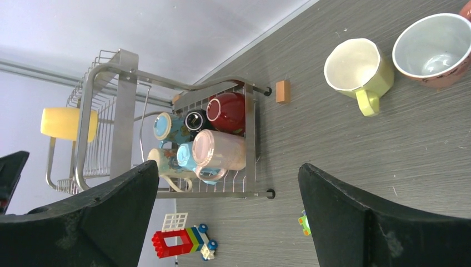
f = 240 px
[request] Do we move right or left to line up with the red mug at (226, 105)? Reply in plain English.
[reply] From what I can see, left.
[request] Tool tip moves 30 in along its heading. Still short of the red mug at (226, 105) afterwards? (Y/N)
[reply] N.
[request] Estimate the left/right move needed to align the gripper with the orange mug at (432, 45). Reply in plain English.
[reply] That's 11.8 in right.
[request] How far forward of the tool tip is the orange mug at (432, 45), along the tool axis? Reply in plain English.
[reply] 9.6 in.
